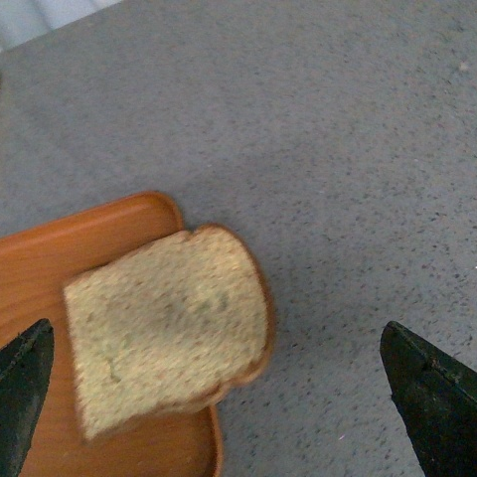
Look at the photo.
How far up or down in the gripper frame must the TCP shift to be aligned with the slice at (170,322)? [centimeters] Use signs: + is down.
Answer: 10.3
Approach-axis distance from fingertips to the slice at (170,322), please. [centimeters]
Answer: 12.0
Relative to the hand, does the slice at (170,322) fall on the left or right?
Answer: left
